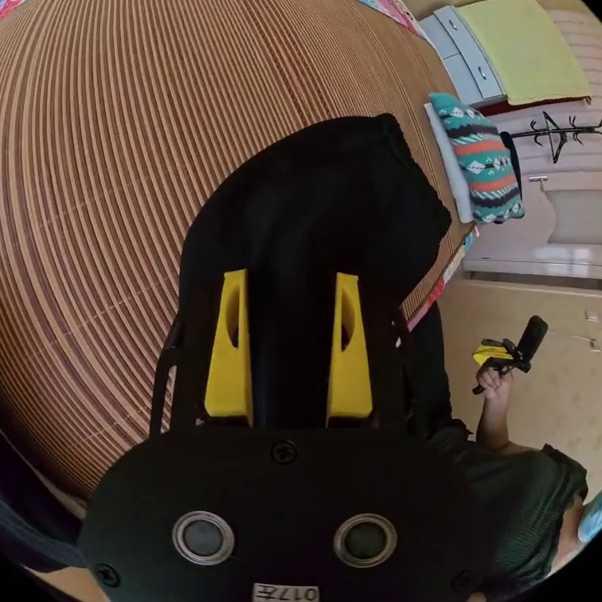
### So how far away from us is the spot at pixel (115, 155) in this picture?
A: 2 inches
B: 5 inches
B

### I'd like the distance from the camera to the spot at pixel (121, 147). Roughly is fine.
5 inches

### If you measured from the camera, would the spot at pixel (146, 349) or the spot at pixel (484, 212) be closer?
A: the spot at pixel (146, 349)
B: the spot at pixel (484, 212)
A

### Please tell me the depth of the spot at pixel (158, 111) as seen from the camera.
A: 4 inches
B: 5 inches
C: 2 inches
D: 3 inches
B

### Give me the range from the camera to the spot at pixel (127, 189).
A: 3 inches
B: 6 inches
B

